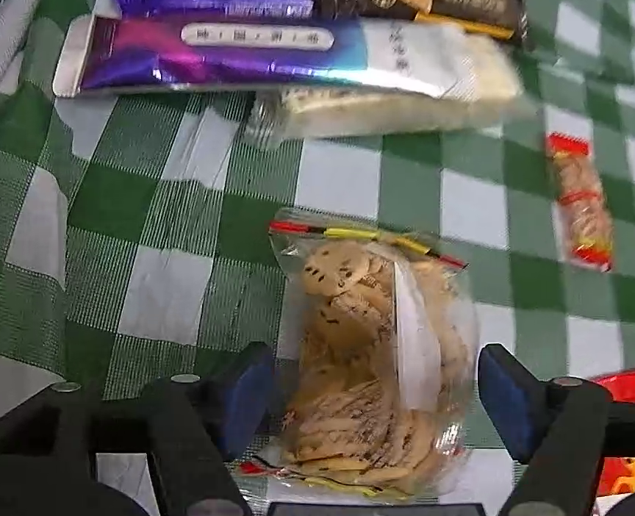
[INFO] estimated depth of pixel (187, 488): 68 millimetres.
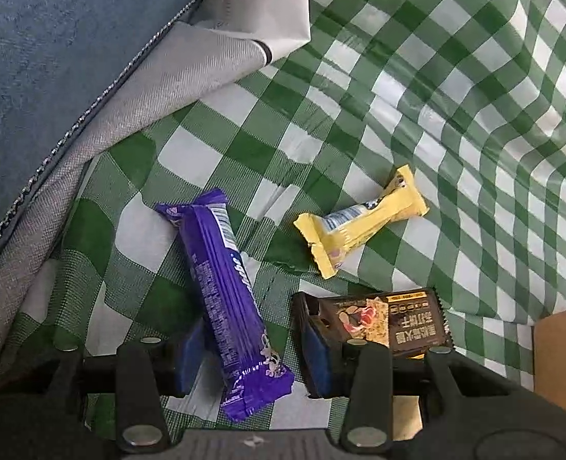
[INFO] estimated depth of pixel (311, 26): 361 millimetres.
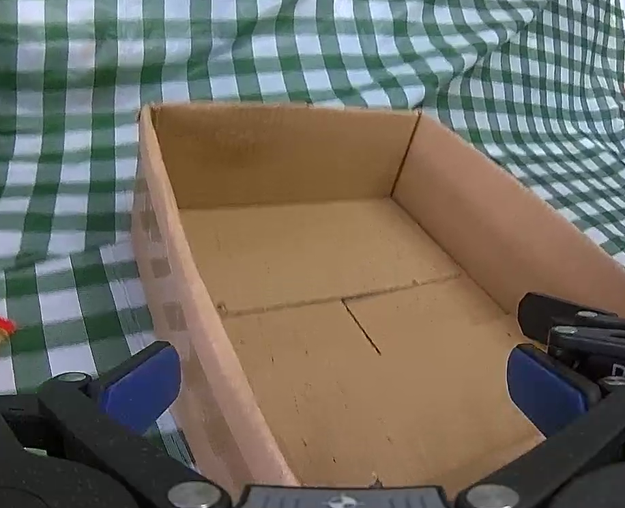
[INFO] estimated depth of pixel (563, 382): 101 millimetres.
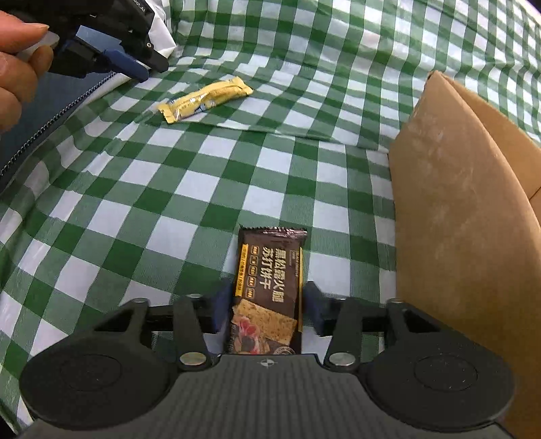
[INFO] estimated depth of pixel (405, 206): 201 millimetres.
